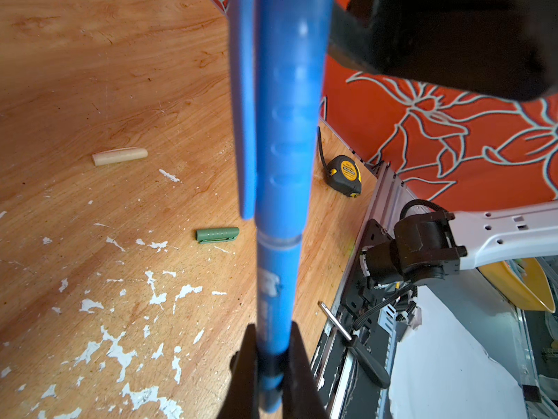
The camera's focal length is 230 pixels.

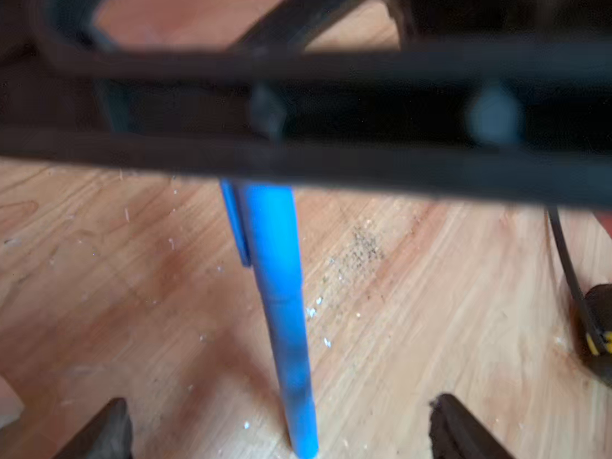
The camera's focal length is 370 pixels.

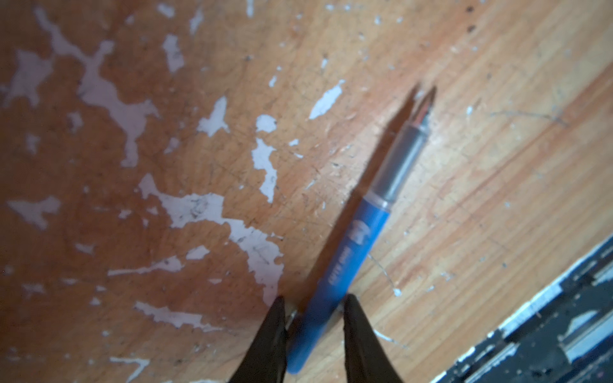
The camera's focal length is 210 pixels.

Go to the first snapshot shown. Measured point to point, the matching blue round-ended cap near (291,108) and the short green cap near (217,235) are 10.9 in apart.
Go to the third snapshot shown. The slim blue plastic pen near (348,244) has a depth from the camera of 3.3 in.
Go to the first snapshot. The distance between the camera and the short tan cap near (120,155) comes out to 10.8 in.
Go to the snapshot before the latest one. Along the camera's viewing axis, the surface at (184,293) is 5.6 in out.
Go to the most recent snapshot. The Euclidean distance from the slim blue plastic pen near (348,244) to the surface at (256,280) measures 1.7 in.
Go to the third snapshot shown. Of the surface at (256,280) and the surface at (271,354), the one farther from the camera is the surface at (256,280).
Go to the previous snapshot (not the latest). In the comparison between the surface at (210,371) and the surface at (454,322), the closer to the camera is the surface at (210,371).
